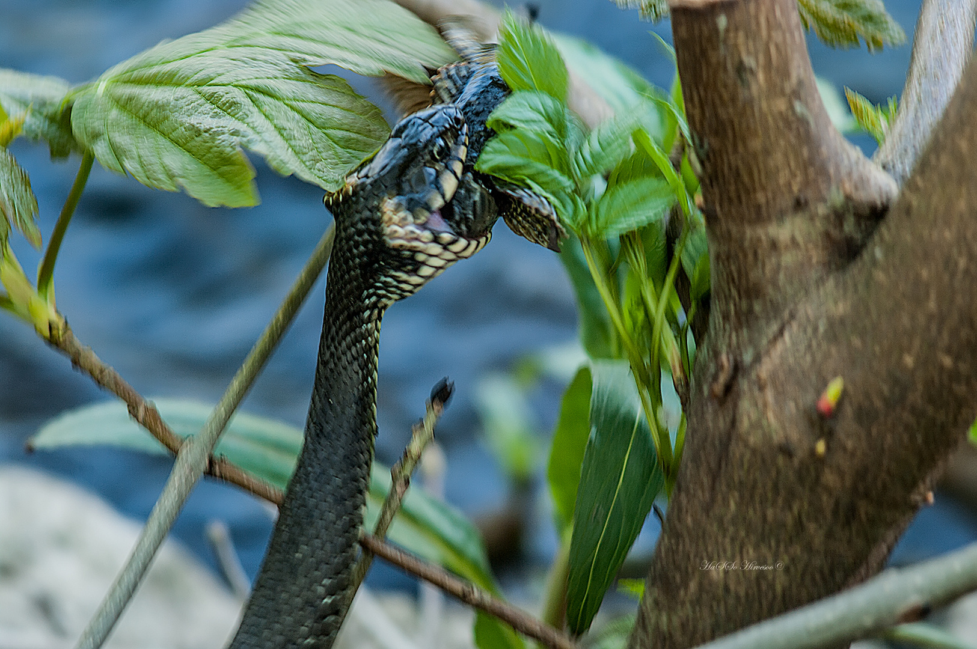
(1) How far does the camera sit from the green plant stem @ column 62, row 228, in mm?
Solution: 253
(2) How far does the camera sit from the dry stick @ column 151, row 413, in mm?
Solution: 254
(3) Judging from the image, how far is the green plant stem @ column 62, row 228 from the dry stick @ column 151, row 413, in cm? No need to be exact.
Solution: 5
